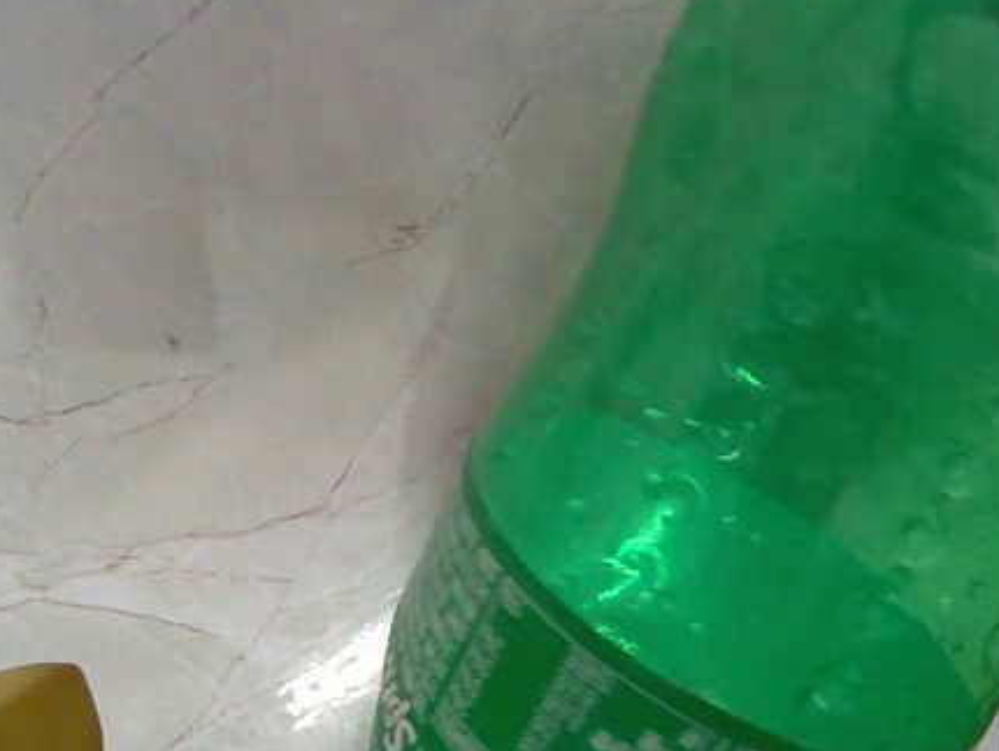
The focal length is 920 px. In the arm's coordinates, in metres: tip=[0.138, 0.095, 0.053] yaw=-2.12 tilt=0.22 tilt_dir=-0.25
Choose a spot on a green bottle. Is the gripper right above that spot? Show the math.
Green bottle: at (851, 384)
Spot straight below the gripper: (549, 710)
Gap right in the picture ≈ 0.029 m
Gap up in the picture ≈ 0.034 m
Picture right, in the arm's axes = (cos(yaw), sin(yaw)) = (cos(-2.12), sin(-2.12)) = (-0.522, -0.853)
Picture up, in the arm's axes = (-sin(yaw), cos(yaw)) = (0.853, -0.522)
Move = gap right * picture right + gap up * picture up = 0.029 * (-0.522, -0.853) + 0.034 * (0.853, -0.522) = (0.014, -0.042) m
Goal = tip + move = (0.138, 0.095) + (0.014, -0.042) = (0.152, 0.053) m
Length of the move = sqrt(0.014^2 + (-0.042)^2) = 0.044 m
Lined up (within 0.02 m)? 0.044 >= 0.02, so no
